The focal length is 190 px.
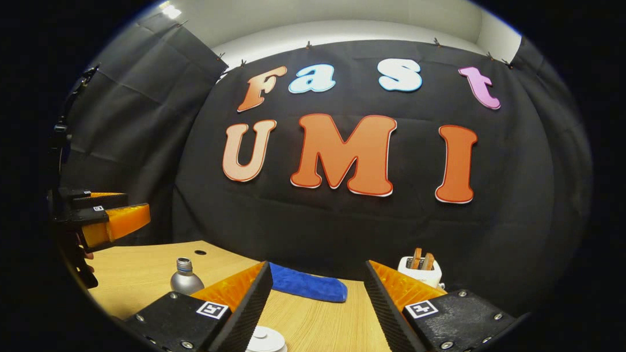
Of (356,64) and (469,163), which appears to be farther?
(356,64)

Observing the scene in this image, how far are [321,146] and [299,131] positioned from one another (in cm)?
13.2

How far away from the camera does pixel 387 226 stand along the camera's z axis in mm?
551

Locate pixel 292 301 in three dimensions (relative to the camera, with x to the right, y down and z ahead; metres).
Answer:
(-0.063, 0.414, 0.418)

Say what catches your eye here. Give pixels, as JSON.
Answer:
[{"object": "teacup lid", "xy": [266, 340]}]

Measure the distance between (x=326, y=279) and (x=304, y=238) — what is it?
0.195 meters

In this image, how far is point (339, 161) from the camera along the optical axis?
64.5 centimetres

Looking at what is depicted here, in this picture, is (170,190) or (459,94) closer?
(459,94)

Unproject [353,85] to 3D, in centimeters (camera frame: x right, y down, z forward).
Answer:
(17.5, -45.6, 71.8)

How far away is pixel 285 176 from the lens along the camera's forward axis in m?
0.715

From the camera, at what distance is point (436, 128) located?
527 mm

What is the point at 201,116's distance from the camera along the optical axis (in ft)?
3.458

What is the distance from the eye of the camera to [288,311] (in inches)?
14.16

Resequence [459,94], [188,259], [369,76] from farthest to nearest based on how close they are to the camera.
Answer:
[369,76] → [459,94] → [188,259]

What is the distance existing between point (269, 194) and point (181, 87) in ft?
3.569

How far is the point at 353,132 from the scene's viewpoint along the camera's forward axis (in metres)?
0.645

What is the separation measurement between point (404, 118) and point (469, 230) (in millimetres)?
508

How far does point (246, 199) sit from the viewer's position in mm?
760
